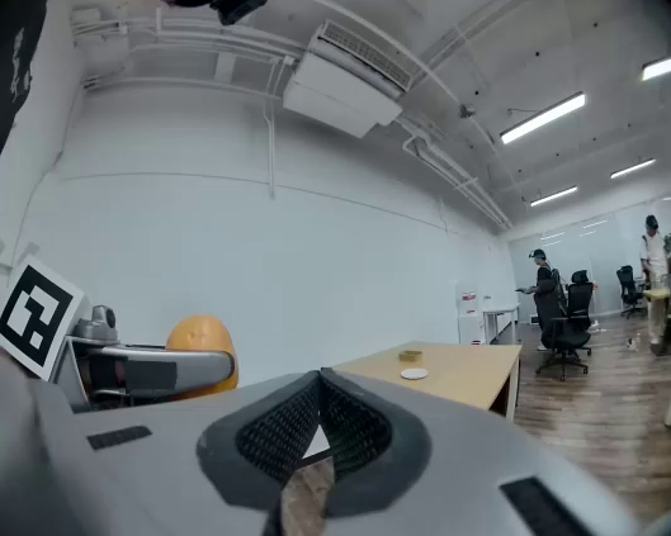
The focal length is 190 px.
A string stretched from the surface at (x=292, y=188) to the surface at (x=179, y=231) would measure 0.8 meters.
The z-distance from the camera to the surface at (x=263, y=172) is 1.2 meters.
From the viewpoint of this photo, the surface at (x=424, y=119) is 1.7 meters away.
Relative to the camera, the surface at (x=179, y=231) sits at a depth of 0.9 meters.
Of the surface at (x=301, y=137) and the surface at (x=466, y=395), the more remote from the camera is the surface at (x=301, y=137).
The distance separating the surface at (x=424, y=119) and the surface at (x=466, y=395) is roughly 2.5 meters.
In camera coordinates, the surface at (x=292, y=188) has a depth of 1.4 meters.
